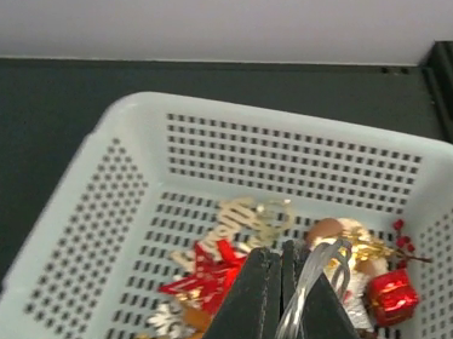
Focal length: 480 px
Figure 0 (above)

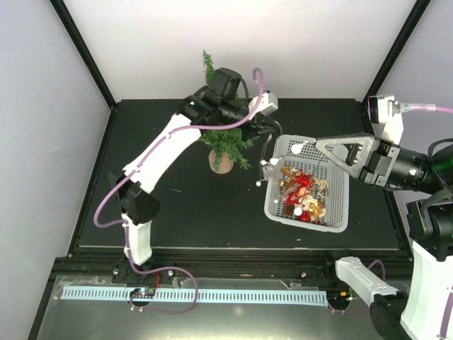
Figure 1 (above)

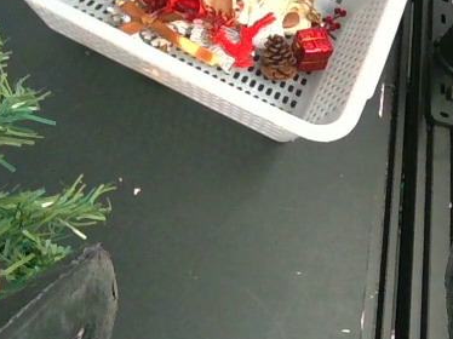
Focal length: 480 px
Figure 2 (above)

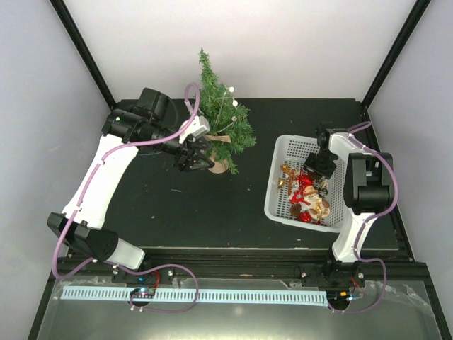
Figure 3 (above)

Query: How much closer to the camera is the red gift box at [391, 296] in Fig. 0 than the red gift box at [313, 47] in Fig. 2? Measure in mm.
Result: 88 millimeters
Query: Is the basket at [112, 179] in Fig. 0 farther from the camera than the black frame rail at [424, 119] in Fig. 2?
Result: No
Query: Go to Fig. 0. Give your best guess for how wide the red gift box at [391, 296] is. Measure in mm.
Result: ~42 millimeters
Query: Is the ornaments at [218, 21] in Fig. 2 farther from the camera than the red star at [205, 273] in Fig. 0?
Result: Yes
